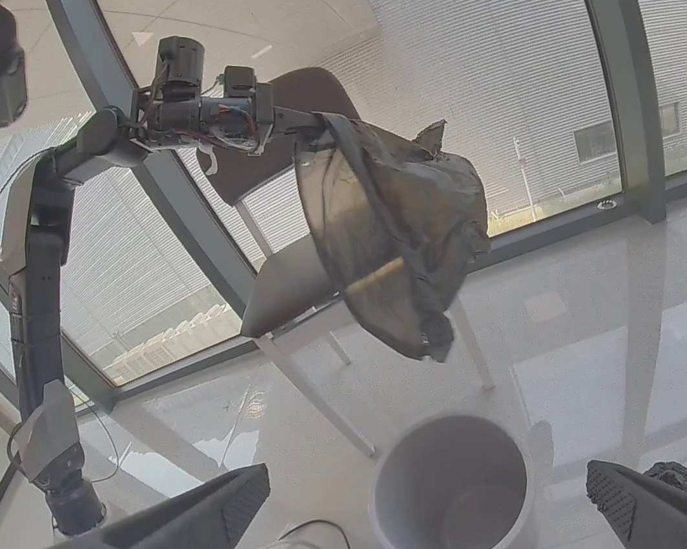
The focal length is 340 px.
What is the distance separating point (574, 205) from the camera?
99.5 centimetres

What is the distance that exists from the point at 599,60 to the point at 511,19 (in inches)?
12.26

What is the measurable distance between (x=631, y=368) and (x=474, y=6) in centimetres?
105.8

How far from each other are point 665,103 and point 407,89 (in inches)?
34.98

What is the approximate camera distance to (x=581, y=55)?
75.8cm

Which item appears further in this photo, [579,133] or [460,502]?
[579,133]

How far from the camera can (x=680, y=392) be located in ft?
1.340

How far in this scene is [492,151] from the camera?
98.3cm

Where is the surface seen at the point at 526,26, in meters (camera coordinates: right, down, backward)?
(0.495, -0.757, -0.768)

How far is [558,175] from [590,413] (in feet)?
2.661

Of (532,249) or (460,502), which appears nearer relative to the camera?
(460,502)

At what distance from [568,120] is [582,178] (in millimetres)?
212

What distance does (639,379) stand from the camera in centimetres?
48.9

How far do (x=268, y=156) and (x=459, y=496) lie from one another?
85.4 cm

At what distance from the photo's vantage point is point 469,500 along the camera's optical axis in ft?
1.682

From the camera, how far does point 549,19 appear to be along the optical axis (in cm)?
73.6

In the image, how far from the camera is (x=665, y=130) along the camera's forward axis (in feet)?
2.513

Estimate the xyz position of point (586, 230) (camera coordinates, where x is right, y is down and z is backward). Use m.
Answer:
(0.819, -0.171, -0.945)

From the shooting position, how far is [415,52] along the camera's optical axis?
887 millimetres

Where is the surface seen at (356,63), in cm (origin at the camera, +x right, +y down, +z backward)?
(1.3, -64.0, -93.7)

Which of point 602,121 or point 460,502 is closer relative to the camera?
point 460,502
